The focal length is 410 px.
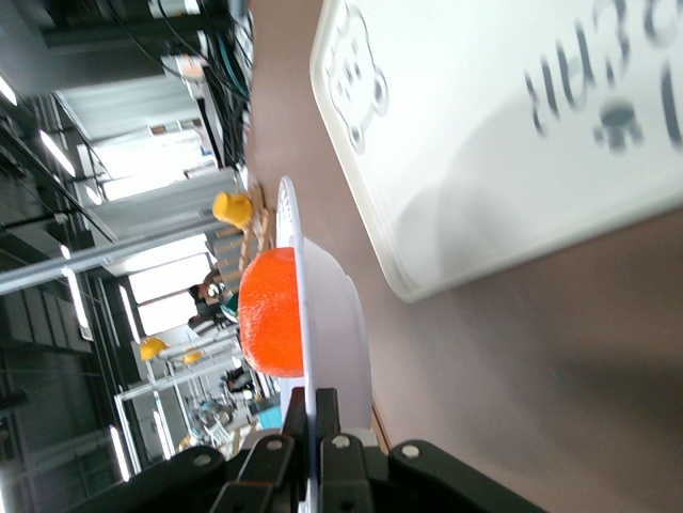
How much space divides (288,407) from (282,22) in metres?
0.521

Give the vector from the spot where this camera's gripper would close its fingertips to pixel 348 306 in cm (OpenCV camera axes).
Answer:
(1.3, -3.9, 1.6)

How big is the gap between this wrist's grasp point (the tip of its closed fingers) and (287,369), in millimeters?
39

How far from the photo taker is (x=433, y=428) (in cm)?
46.4

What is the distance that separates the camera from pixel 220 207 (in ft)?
3.259

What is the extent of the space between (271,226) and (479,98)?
2.580 ft

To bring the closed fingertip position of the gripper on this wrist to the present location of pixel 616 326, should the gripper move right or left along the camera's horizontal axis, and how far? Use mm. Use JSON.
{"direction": "right", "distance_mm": 147}

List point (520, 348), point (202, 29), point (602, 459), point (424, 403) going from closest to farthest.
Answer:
point (602, 459)
point (520, 348)
point (424, 403)
point (202, 29)

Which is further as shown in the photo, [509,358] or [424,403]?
[424,403]

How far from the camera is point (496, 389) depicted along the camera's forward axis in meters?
0.320

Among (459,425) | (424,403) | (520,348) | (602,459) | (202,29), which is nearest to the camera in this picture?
(602,459)

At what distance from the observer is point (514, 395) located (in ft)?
0.986

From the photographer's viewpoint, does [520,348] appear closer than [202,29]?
Yes

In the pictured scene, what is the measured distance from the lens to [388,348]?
1.710 feet

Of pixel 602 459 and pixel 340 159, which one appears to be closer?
pixel 602 459

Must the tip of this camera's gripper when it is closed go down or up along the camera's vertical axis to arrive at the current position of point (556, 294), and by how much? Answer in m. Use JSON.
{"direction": "up", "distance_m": 0.039}

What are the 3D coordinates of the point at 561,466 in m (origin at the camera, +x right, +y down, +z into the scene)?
(0.146, 0.140, 0.274)

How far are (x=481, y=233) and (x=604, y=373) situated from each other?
10.7 centimetres

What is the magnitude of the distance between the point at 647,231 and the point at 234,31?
2.657 feet

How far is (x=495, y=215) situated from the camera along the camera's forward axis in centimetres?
25.7

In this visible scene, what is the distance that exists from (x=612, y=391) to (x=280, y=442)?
0.191 m

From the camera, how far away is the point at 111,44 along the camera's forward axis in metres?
0.771

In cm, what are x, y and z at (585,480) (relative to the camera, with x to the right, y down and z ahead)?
(15.2, 14.0, 25.7)

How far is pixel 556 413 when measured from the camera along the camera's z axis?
0.264 meters

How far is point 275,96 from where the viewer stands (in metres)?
0.655

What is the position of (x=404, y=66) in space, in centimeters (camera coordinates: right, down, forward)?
(4.4, -13.8, 29.7)

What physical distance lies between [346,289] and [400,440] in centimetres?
48.6
